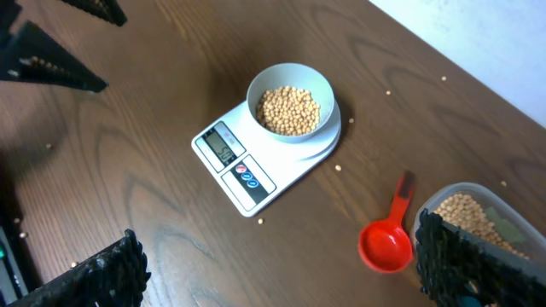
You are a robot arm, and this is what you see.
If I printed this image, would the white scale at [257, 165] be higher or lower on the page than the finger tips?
higher
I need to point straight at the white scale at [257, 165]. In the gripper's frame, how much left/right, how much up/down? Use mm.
21 to the left; 116 down
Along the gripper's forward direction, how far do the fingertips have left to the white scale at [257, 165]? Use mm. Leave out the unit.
291
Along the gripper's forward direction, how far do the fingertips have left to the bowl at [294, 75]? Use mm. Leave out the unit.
350
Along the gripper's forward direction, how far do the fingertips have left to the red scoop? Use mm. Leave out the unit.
207
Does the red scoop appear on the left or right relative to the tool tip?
right
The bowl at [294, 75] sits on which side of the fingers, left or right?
right
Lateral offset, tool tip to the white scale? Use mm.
21 to the left
